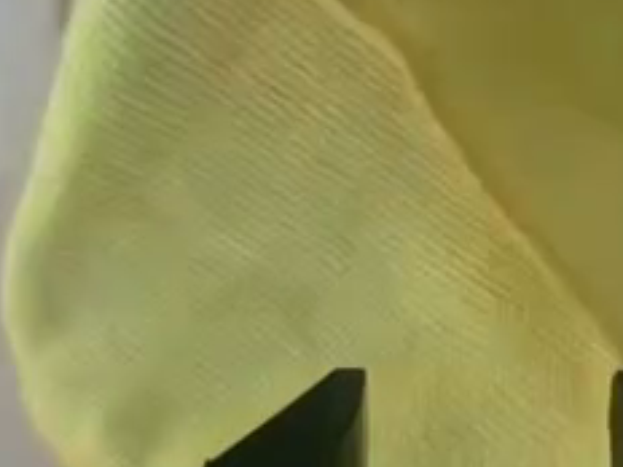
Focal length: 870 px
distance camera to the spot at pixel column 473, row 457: 14.1 centimetres
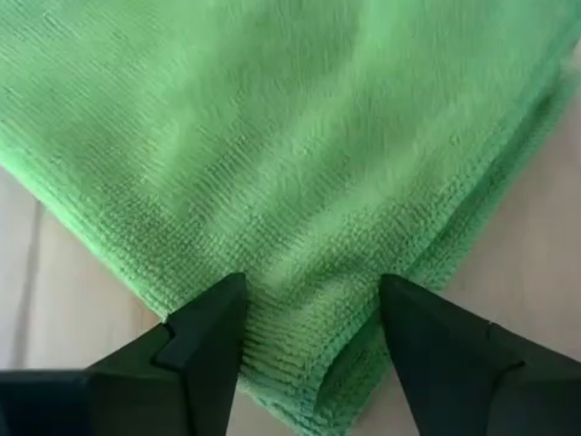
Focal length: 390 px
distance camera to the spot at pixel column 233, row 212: 11.3 centimetres
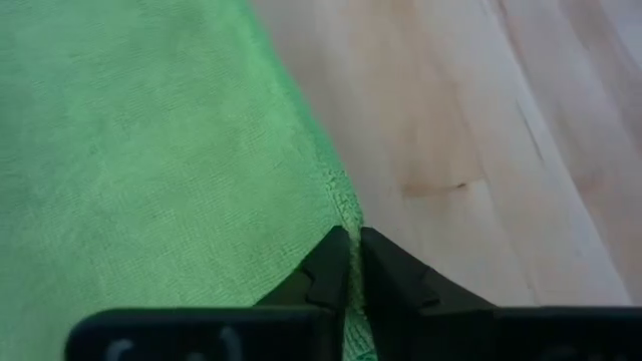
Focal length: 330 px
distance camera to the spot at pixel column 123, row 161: 13.5 centimetres
